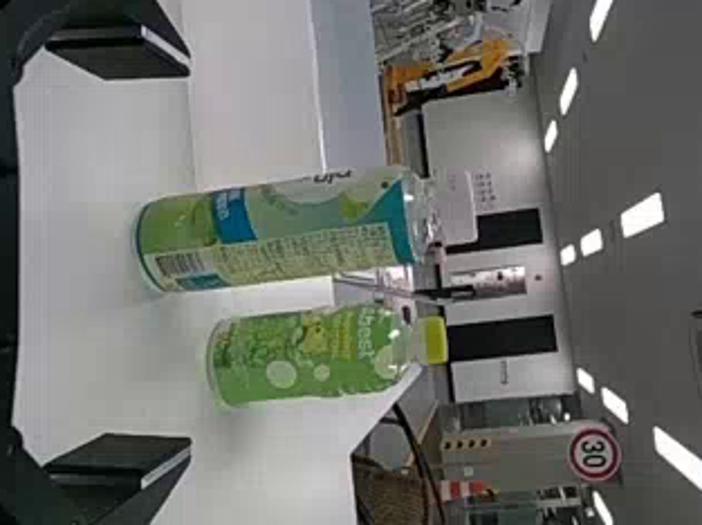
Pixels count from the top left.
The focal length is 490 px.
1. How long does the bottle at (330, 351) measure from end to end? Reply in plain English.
Approximately 151 millimeters.
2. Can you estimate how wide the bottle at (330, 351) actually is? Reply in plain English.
I'd say 52 millimeters.
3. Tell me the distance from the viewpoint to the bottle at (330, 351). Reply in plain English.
289 millimeters.
